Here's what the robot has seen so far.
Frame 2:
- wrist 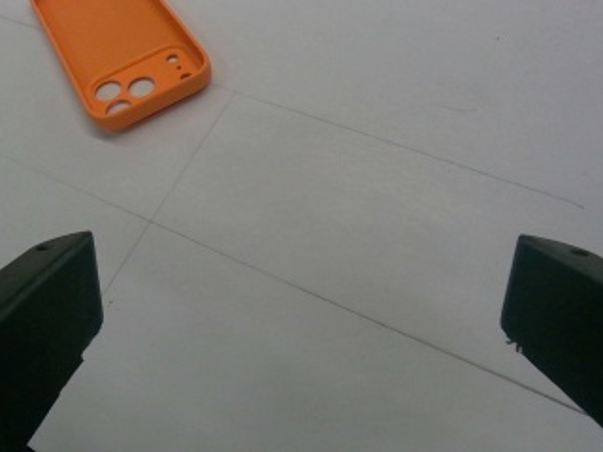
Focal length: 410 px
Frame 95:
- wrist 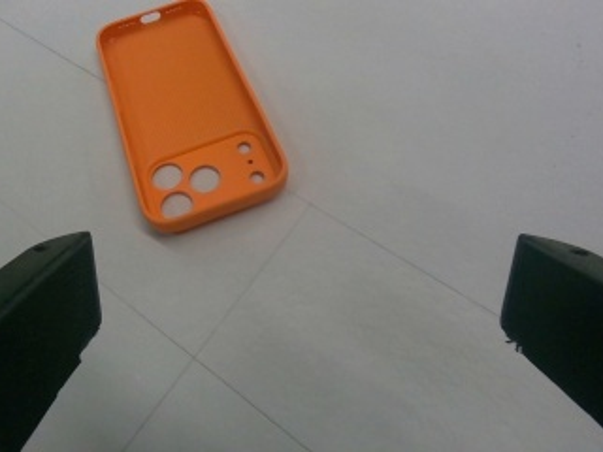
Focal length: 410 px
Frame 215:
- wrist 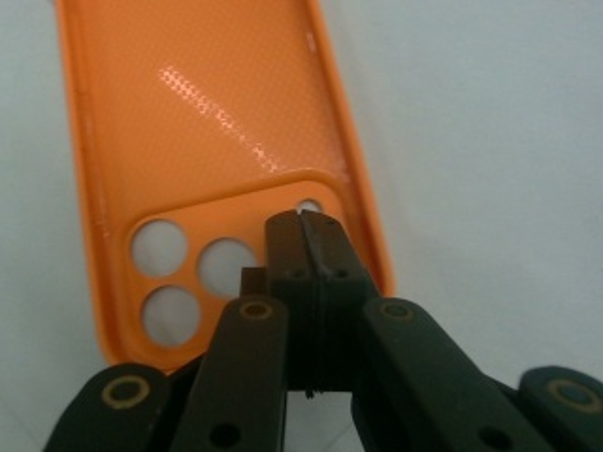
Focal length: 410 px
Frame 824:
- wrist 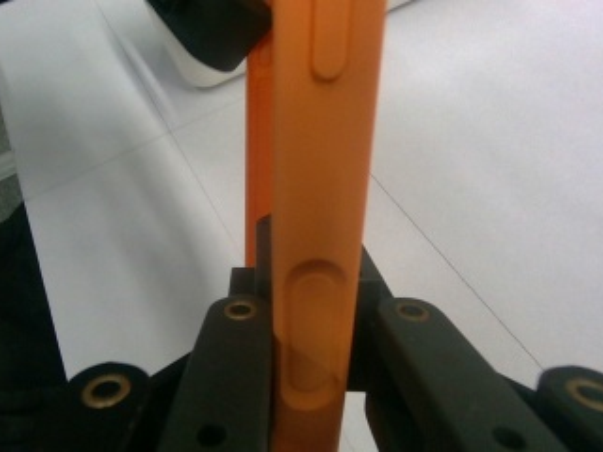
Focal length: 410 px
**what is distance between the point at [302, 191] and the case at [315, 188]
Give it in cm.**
About 0.2 centimeters.

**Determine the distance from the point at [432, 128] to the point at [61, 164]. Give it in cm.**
About 24.9 centimeters.

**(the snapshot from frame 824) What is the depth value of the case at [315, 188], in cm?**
About 5.8 centimeters.

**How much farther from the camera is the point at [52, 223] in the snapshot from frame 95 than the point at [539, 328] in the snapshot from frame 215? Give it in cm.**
8.9 centimeters.

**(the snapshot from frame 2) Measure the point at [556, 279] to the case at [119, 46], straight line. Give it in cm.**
About 27.0 centimeters.

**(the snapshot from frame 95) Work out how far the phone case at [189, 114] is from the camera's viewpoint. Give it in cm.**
About 23.0 centimeters.

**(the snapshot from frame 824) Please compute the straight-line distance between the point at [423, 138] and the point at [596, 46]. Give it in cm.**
About 14.5 centimeters.

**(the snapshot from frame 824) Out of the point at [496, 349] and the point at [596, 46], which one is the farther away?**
The point at [596, 46].

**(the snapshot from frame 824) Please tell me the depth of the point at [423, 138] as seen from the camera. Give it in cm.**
About 26.4 centimeters.

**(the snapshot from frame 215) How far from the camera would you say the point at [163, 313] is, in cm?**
About 11.2 centimeters.

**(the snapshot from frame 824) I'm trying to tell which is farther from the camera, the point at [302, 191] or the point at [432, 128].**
The point at [432, 128].

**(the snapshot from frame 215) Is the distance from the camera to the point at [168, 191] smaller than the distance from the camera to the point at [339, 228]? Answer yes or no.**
No.

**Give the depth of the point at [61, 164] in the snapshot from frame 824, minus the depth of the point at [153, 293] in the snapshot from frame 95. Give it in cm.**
7.7 centimeters.

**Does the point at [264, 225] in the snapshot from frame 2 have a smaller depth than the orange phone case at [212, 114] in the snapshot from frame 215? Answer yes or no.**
No.

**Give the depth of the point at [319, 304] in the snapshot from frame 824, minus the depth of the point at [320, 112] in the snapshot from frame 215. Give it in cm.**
-5.3 centimeters.

